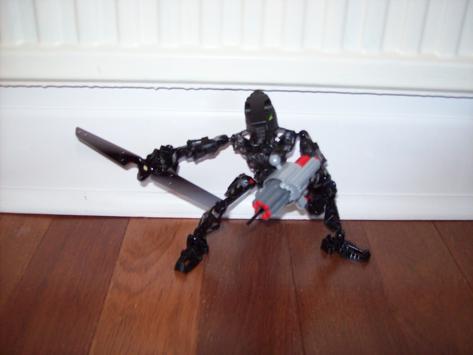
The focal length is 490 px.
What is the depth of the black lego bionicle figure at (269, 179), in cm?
47.2
